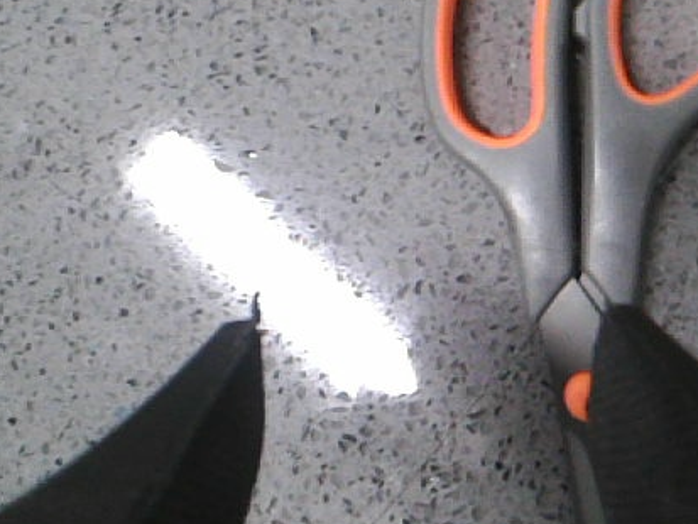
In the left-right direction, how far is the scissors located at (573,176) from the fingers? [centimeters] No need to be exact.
3cm right.
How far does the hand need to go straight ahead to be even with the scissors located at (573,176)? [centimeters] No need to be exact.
Around 7cm.
